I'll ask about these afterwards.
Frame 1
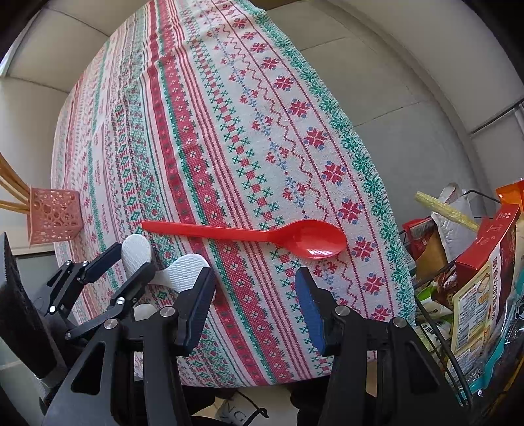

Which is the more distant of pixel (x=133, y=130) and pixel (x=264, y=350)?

pixel (x=133, y=130)

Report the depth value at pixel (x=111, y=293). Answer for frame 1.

0.220 metres

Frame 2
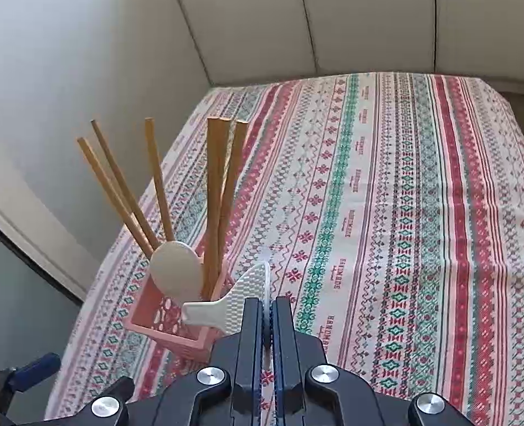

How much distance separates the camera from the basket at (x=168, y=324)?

0.315 metres

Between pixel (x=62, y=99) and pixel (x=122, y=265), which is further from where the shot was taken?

pixel (x=62, y=99)

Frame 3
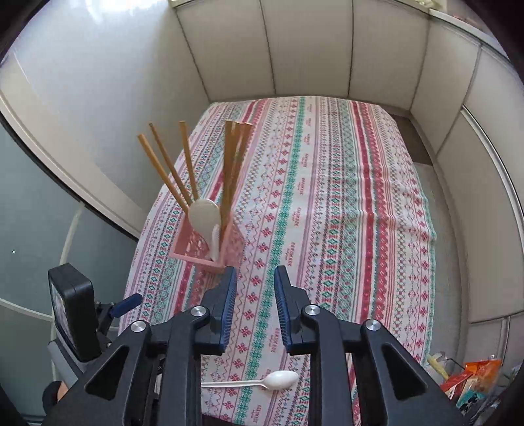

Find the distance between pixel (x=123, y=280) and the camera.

0.459 metres

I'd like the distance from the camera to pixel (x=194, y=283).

0.332 metres

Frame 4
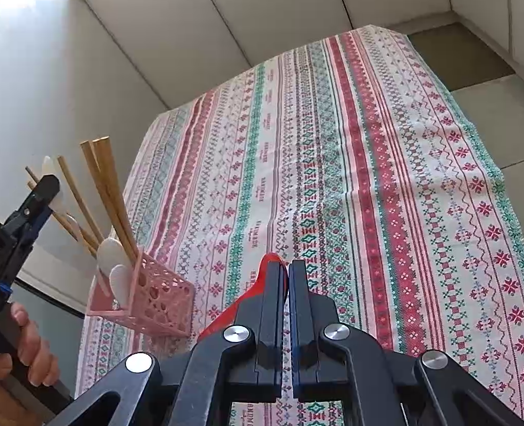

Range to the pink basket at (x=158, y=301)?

0.317 metres

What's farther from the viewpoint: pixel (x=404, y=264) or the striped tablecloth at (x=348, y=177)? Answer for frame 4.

the striped tablecloth at (x=348, y=177)

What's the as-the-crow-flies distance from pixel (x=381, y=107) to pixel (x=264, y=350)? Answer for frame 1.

0.556 metres

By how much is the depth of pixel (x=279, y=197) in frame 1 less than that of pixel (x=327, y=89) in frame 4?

0.335 metres

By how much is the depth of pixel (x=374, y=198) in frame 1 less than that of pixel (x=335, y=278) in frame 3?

0.175 metres

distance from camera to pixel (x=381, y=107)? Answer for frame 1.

0.376 metres

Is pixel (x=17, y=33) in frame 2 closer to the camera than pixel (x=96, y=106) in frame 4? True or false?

true

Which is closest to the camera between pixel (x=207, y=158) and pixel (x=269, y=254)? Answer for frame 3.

pixel (x=269, y=254)

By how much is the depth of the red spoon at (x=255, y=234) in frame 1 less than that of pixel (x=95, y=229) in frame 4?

0.165 metres

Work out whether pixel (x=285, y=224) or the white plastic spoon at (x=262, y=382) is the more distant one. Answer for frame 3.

pixel (x=285, y=224)

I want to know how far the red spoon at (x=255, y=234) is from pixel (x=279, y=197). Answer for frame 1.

0.032 metres

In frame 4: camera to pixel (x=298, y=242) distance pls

0.350 metres

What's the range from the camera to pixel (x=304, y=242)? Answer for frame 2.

0.401 metres

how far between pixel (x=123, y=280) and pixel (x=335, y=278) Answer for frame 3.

0.530 metres

